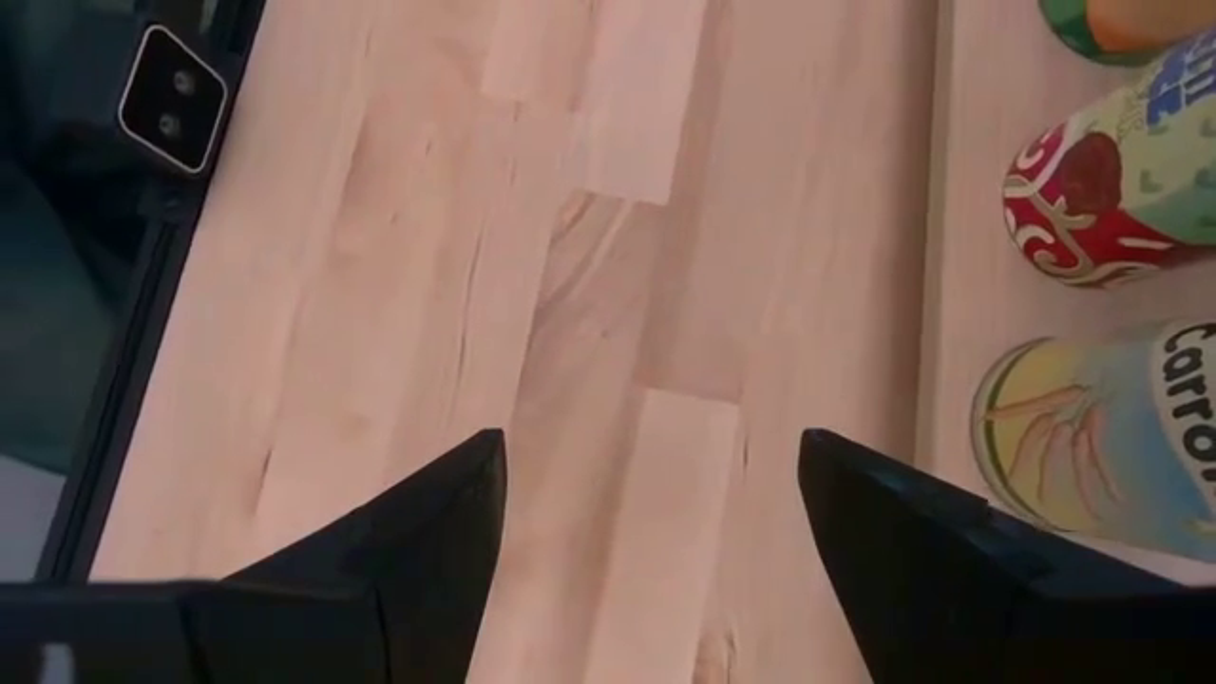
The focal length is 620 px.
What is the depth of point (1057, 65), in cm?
23.3
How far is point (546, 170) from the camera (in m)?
0.268
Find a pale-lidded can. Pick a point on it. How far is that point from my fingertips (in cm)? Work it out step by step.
Where the fingertips would meet: pixel (663, 450), depth ~ 10.9 cm
Pale-lidded can: pixel (1091, 409), depth ~ 16.5 cm
Forward = object depth - fingertip depth = 16.5 - 10.9 = 5.6 cm
Right of the fingertips ~ 12.1 cm
Down from the fingertips ~ -0.1 cm
Distance = sqrt(forward**2 + right**2 + down**2) = sqrt(5.6**2 + 12.1**2 + (-0.1)**2) = 13.3 cm
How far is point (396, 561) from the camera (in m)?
0.062
